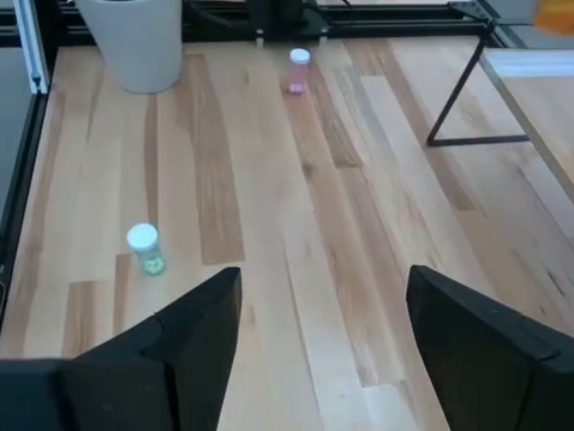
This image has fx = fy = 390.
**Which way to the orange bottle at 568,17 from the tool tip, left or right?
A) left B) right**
B

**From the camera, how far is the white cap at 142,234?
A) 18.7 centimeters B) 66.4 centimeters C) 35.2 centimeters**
C

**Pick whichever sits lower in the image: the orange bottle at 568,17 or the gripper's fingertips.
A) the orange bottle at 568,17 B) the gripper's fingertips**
B

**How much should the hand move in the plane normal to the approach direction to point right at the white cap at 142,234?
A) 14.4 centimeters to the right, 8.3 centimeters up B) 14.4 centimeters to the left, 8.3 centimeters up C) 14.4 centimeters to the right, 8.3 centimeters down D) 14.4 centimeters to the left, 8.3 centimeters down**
D

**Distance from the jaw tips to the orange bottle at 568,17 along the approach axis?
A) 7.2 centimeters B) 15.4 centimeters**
B

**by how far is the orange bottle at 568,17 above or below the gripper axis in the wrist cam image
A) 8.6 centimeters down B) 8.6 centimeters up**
B

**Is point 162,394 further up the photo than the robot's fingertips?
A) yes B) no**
B

